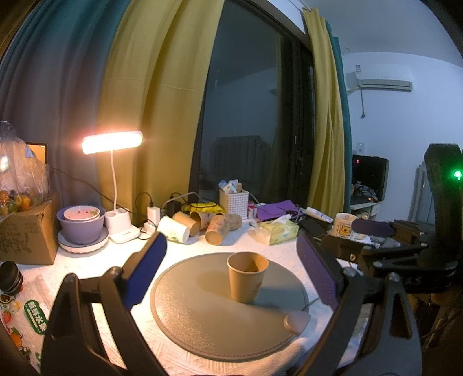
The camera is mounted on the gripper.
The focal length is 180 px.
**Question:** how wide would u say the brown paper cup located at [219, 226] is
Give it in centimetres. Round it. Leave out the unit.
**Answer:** 6

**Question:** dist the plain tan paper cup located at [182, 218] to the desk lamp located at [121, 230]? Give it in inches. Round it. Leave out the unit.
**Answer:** 8

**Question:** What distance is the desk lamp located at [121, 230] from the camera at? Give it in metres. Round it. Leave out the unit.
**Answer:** 0.47

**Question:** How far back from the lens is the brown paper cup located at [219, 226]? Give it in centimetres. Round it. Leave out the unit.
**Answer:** 52

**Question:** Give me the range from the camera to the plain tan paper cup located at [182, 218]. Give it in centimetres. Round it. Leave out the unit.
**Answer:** 55

